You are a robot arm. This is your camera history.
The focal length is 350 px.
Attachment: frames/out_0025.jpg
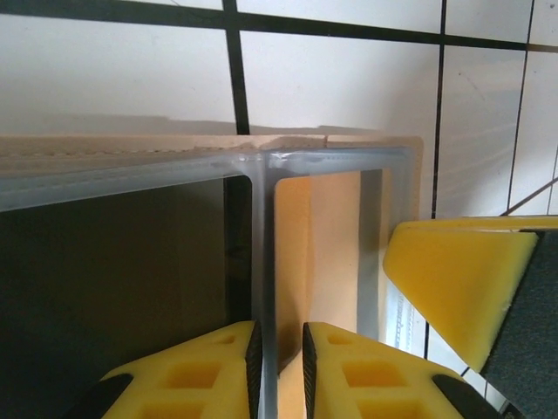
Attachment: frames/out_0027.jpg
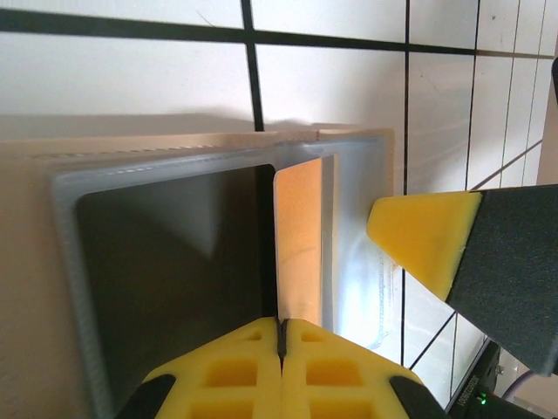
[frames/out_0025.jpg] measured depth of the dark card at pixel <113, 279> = 3 inches.
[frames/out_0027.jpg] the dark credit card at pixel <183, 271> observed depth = 4 inches.
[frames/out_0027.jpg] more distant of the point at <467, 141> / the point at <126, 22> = The point at <467, 141>.
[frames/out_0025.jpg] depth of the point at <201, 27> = 3 inches.
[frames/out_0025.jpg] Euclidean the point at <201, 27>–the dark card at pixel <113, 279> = 2 inches.
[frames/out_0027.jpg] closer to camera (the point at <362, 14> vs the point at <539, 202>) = The point at <539, 202>.
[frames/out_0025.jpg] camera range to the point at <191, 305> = 3 inches.
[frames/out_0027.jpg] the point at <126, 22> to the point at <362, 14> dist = 4 inches.
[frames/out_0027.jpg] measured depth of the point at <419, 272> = 4 inches.
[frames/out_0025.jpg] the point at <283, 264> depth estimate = 4 inches.
